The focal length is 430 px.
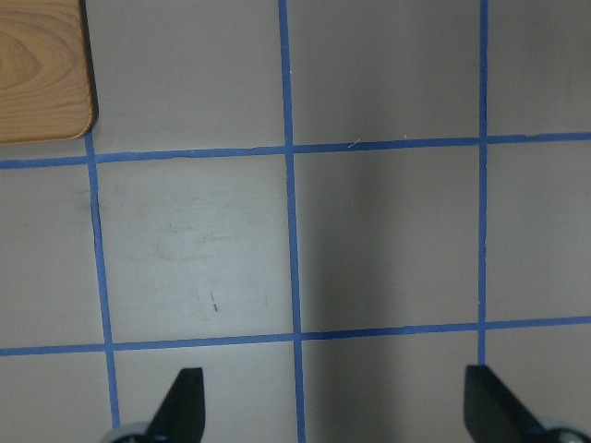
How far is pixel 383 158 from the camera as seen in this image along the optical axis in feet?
1.74

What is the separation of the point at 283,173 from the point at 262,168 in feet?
0.09

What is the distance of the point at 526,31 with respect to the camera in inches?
20.36

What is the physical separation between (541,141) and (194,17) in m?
0.45

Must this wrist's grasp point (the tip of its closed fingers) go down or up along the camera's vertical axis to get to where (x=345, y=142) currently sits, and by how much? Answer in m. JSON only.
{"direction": "up", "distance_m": 0.155}

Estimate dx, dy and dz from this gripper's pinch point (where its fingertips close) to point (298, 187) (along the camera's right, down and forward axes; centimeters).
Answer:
(-1.3, -9.9, 37.0)

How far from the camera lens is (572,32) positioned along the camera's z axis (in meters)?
0.52

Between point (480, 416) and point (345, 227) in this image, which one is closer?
point (480, 416)

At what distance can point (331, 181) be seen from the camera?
1.742 feet

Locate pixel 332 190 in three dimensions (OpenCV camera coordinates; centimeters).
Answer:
(4.2, -3.8, 53.2)

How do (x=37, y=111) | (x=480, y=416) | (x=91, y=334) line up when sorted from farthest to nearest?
(x=91, y=334) > (x=37, y=111) > (x=480, y=416)

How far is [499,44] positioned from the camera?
51.8cm

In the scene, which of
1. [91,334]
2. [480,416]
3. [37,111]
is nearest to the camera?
[480,416]

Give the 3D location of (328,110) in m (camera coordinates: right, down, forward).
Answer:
(0.035, -0.135, 0.521)

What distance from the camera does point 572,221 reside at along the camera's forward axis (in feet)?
1.79

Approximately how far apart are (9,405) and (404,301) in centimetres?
53.1

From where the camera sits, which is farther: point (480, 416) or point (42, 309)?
point (42, 309)

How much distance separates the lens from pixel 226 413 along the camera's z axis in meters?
0.56

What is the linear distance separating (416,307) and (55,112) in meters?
0.51

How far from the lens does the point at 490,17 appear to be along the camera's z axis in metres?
0.51

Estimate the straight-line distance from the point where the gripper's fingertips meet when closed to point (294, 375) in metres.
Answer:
0.42

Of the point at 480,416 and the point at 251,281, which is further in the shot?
the point at 251,281

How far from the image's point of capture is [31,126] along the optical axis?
0.51 m

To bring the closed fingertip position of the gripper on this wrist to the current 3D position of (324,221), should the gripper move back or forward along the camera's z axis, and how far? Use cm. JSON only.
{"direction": "forward", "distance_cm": 37.6}

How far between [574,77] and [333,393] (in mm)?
502

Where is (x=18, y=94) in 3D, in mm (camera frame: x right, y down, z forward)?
(-334, -150, 505)

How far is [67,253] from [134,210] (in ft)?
0.33
